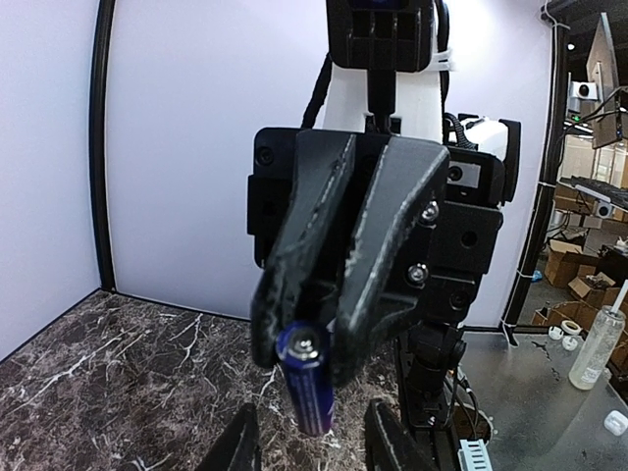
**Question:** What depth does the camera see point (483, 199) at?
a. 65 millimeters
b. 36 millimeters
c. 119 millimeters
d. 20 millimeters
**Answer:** c

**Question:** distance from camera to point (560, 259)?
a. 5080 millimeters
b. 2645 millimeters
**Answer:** b

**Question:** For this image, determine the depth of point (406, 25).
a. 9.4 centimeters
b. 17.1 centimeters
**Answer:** a

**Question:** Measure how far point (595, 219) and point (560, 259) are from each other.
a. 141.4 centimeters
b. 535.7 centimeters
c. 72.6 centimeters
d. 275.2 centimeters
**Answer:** d

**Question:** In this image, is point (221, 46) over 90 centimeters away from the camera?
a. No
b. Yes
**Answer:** a

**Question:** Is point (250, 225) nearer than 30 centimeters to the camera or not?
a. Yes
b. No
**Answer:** a

